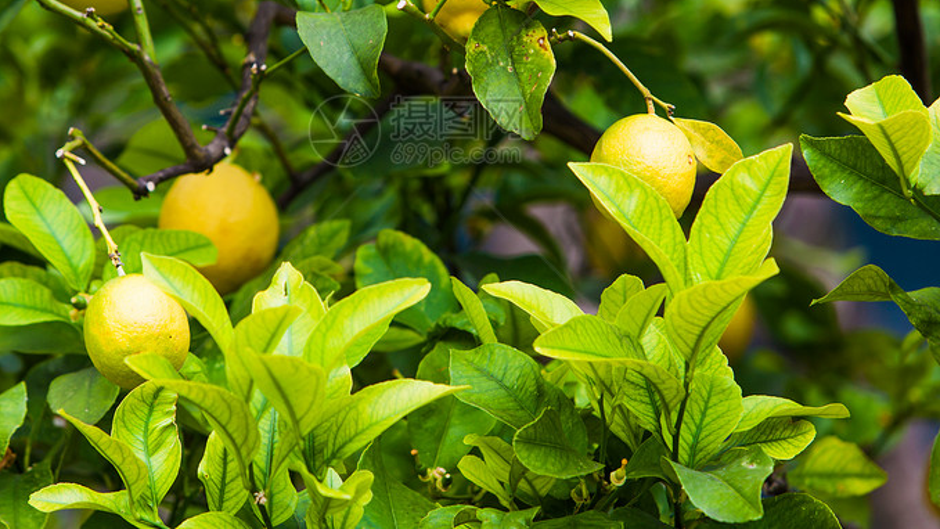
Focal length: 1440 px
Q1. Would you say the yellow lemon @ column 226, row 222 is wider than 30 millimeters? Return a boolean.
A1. true

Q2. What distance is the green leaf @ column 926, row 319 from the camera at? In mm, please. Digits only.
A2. 681

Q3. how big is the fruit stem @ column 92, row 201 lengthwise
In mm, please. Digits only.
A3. 74

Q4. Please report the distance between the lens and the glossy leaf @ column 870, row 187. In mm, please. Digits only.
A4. 680

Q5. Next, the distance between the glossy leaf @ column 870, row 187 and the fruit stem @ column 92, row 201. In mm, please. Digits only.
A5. 381

